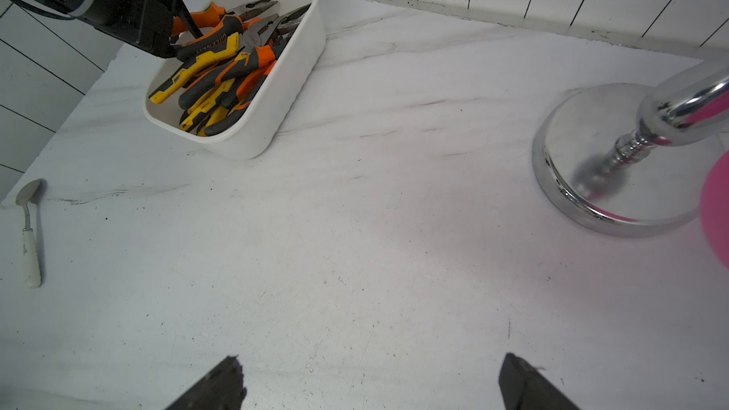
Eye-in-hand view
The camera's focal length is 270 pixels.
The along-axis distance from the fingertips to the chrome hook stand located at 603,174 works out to 7 inches.
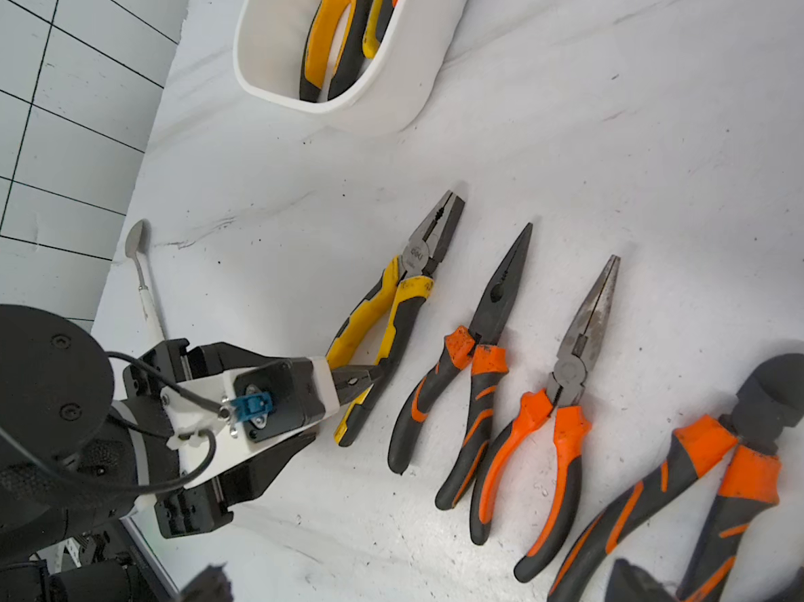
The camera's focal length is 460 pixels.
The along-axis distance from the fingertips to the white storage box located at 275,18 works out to 14 inches.
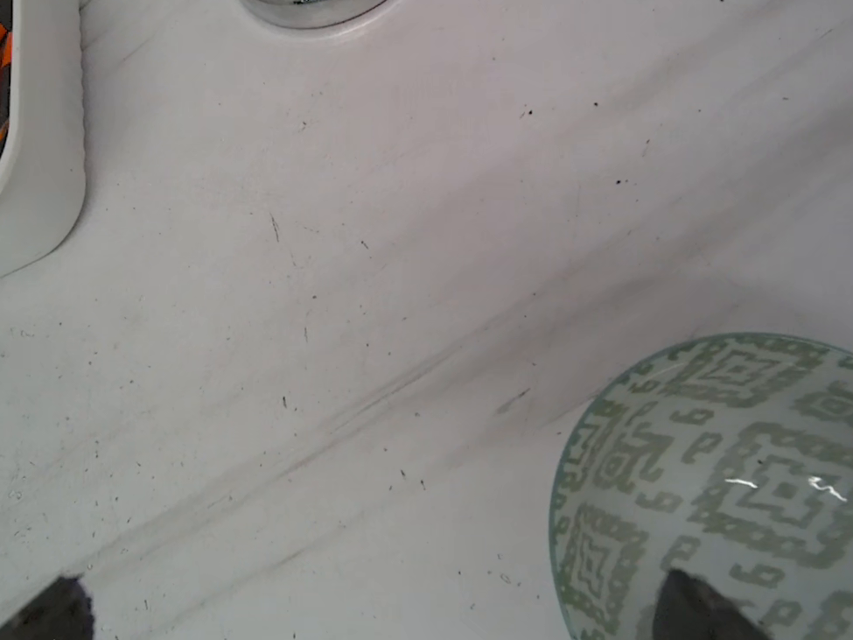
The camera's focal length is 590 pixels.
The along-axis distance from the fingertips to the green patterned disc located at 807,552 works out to 3 inches.
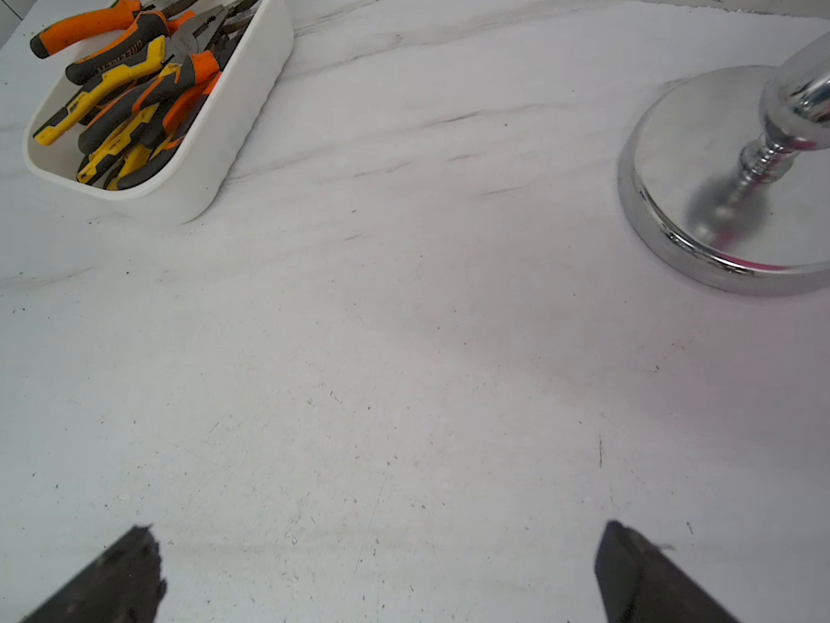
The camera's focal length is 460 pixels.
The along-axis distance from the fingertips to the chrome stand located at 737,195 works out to 8 inches.
